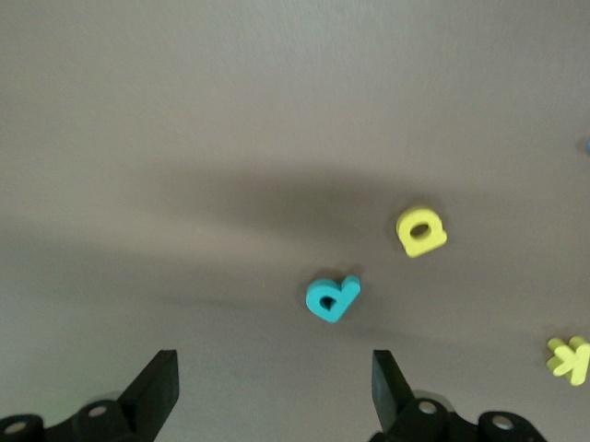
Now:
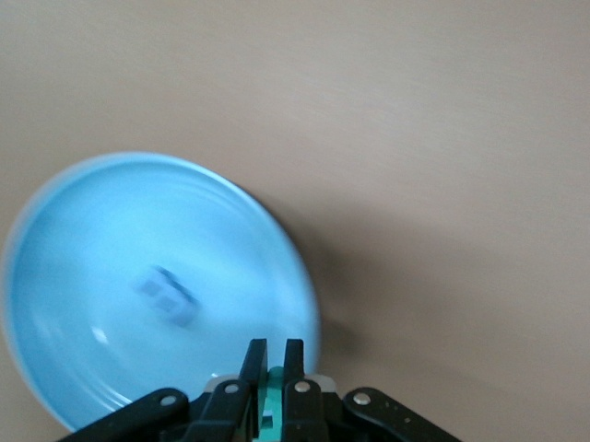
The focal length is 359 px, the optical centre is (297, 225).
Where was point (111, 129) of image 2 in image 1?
out of view
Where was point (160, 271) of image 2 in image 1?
out of view
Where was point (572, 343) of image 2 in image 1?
out of view
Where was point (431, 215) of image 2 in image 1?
out of view
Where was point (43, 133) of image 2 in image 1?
out of view
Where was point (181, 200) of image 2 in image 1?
out of view
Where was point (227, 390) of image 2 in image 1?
on the gripper
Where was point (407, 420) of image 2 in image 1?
on the gripper
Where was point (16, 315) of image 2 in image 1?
out of view
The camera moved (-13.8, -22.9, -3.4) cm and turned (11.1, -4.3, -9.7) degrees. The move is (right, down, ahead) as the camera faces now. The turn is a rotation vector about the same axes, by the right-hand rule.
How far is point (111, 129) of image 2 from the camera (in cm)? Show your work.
Match in image 1: out of view, so can't triangulate
Depth by eye ≈ 22.7 cm
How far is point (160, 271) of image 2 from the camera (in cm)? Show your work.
Match in image 1: out of view, so can't triangulate
Depth by eye ≈ 22.8 cm
